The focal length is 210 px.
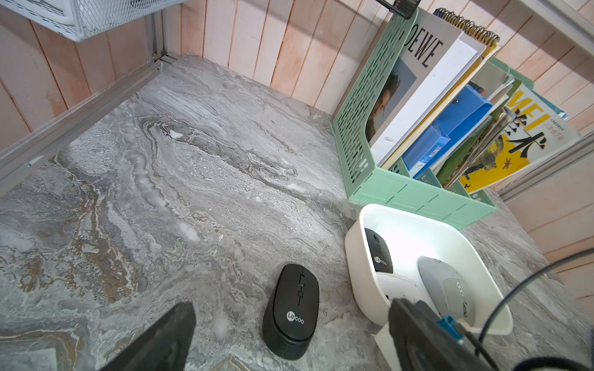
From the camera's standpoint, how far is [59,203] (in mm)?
234

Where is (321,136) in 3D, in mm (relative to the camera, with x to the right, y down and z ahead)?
(75, -124, 520)

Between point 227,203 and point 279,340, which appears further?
point 227,203

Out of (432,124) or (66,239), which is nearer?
(66,239)

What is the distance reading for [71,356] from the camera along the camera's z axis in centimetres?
17.2

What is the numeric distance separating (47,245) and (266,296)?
230mm

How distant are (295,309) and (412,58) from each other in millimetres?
393

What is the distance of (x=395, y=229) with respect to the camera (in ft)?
1.227

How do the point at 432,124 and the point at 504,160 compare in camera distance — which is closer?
the point at 432,124

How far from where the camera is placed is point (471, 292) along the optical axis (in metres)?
0.335

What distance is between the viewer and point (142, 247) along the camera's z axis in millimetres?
238

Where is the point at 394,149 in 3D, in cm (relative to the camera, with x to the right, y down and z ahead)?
(19.4, -7.1, 39.4)

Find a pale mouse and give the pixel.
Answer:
(397, 286)

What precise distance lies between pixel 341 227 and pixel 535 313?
436 mm

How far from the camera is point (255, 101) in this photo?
505 mm

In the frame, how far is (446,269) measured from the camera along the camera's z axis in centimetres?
34.1

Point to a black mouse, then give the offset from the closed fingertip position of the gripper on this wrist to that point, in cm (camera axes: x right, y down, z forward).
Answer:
(292,311), offset (0.1, 7.3, 13.0)

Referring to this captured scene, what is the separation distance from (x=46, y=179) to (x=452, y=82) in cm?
54.8

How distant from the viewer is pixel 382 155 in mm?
405
